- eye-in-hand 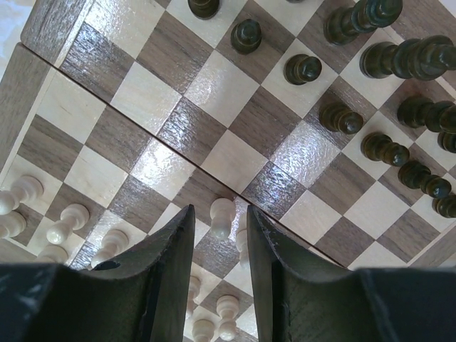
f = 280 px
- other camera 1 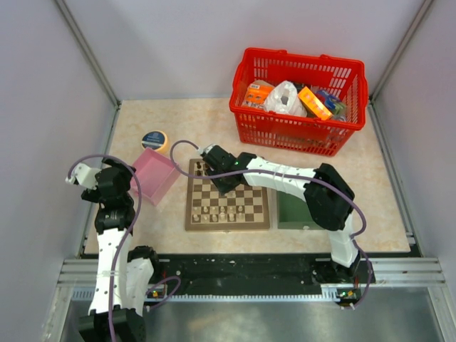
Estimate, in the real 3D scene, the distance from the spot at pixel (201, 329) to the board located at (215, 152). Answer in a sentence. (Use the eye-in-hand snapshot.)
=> It comes to 0.134 meters.
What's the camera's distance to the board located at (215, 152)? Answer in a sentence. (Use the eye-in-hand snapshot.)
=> That's 0.164 meters.
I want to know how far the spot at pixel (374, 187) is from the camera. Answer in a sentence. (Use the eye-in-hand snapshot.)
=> I'd say 0.171 meters.
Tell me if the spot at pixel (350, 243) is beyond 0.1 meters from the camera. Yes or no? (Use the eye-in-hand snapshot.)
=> yes
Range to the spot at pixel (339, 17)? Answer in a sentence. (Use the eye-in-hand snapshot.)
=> That's 0.128 meters.
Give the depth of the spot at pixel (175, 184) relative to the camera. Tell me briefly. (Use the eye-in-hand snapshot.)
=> Depth: 0.171 meters.
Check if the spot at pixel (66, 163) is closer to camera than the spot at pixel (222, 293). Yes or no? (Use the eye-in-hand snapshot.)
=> yes
